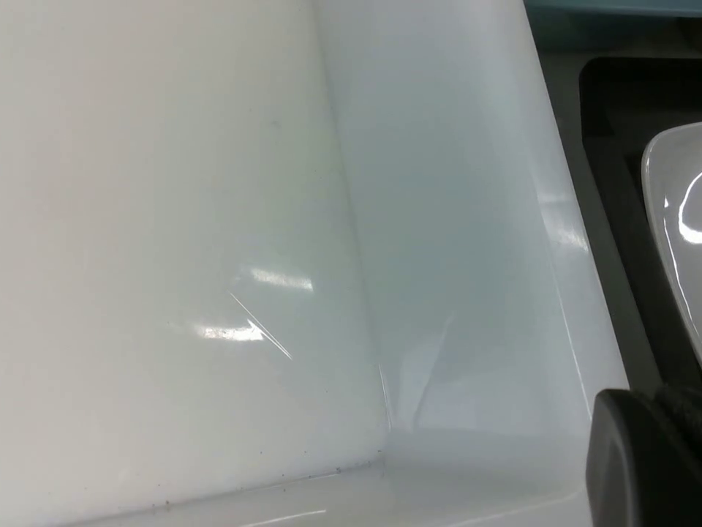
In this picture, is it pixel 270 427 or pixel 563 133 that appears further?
pixel 563 133

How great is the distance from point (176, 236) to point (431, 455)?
0.525ft

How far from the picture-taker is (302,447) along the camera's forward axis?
0.314 m

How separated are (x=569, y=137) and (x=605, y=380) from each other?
10.00 inches

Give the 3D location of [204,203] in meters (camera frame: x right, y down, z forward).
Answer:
(-0.074, -0.030, 0.339)

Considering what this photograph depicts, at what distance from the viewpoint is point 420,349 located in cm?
29.9

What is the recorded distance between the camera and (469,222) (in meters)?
0.259

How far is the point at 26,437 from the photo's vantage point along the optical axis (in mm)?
283

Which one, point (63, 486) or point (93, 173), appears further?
point (93, 173)

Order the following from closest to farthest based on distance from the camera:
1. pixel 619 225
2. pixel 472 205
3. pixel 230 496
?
1. pixel 472 205
2. pixel 230 496
3. pixel 619 225

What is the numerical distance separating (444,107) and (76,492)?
8.68 inches

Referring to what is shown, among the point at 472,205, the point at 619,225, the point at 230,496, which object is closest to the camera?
the point at 472,205

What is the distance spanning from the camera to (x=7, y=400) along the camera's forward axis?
0.936 ft

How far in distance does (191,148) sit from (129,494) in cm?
16.9

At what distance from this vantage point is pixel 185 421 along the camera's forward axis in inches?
11.93

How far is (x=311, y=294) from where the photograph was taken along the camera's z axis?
34.0 centimetres

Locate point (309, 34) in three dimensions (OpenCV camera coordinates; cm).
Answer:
(-2.4, -13.4, 38.9)

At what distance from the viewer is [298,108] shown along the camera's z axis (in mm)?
372

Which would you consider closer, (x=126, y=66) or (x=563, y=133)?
(x=126, y=66)

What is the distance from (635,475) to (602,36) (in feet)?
1.186

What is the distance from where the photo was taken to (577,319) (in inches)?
8.56

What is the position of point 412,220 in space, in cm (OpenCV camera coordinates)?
(2.8, -2.0, 30.0)

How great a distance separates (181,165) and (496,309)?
0.599 feet
